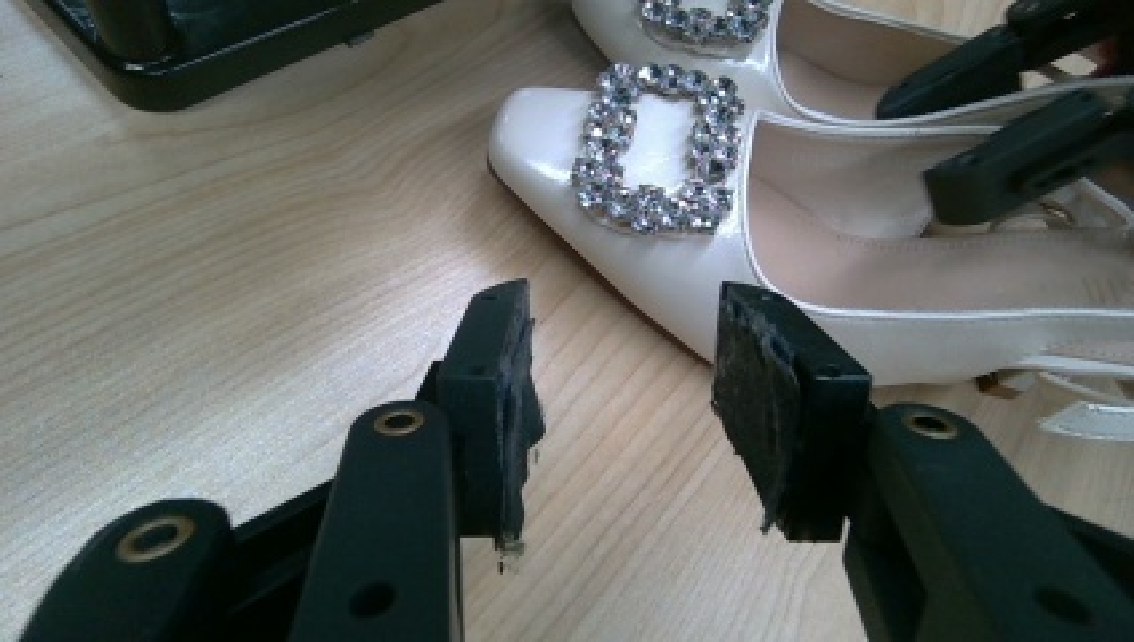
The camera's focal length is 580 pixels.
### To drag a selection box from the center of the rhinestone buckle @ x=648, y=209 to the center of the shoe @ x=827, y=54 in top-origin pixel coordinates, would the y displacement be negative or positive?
negative

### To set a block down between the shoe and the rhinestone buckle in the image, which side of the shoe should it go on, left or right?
left

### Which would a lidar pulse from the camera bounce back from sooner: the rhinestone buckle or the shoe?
the rhinestone buckle

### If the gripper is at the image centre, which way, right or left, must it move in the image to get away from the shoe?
left

